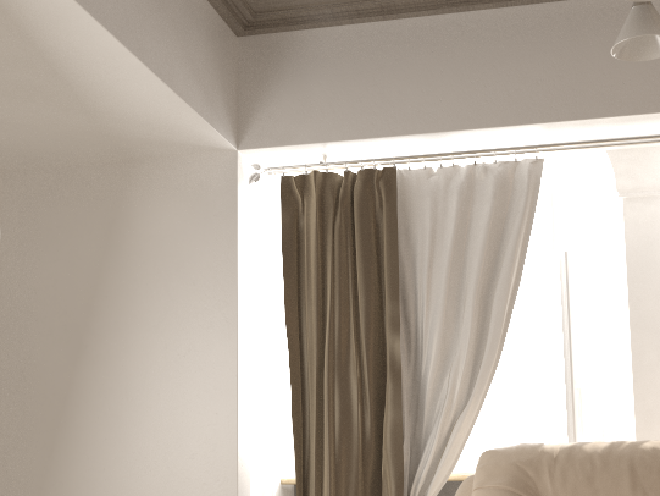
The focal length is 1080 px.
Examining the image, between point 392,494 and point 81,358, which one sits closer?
point 392,494

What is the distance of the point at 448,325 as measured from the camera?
15.9 feet

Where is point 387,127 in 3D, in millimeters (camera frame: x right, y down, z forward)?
(260, -539, 4929)

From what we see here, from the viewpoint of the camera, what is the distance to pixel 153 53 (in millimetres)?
4185

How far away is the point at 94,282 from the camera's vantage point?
5.12 metres

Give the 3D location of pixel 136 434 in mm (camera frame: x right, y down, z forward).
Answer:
(-883, 847, 4909)

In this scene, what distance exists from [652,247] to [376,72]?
152 cm

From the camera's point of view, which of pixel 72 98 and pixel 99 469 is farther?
pixel 99 469

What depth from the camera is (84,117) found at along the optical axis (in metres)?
4.64

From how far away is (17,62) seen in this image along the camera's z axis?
4.07 m

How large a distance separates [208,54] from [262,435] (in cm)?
178

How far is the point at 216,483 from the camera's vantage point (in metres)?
4.77

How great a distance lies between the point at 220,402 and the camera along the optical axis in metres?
4.84

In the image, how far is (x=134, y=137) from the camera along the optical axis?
4892mm

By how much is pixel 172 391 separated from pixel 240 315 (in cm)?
46

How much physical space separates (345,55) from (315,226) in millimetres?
798

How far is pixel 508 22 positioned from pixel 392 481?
2104 mm

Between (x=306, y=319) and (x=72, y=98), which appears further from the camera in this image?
(x=306, y=319)

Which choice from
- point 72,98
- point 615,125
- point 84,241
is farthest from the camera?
point 84,241

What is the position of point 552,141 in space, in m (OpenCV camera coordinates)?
(1.02, -0.49, 4.99)

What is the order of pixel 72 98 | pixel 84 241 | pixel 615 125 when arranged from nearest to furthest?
1. pixel 72 98
2. pixel 615 125
3. pixel 84 241

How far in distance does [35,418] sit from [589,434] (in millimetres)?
2693

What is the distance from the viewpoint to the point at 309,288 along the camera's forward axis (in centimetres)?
497
